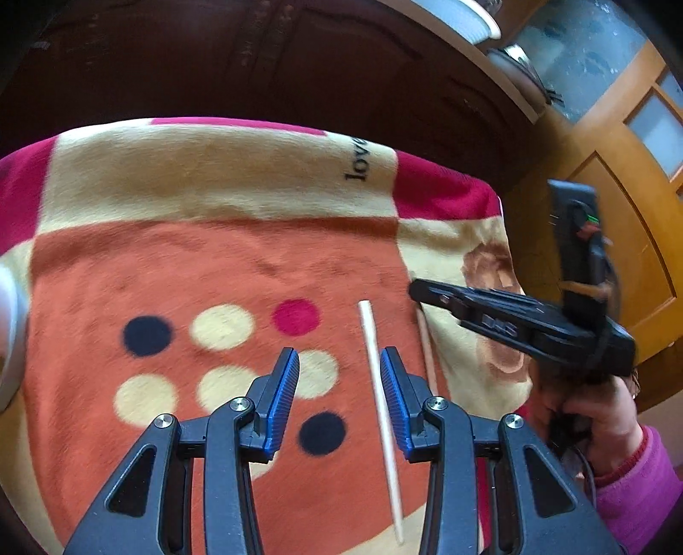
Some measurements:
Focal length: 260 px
### Measure how far the spot at pixel column 160, row 297 and the spot at pixel column 556, row 317 are from each other. I need it in millimeters. Leave out the unit.
239

### Depth-wise, how much farther is the spot at pixel column 250, row 183 than the spot at pixel column 160, row 297, in millimeters? Leave out the unit.
50

### Which is the closer of the two, the spot at pixel column 491, row 154 or the spot at pixel column 254, row 273?
spot at pixel column 254, row 273

### How far is the spot at pixel column 222, row 362 from where the picture was taken, in millimeters? Leave out the unit.
145

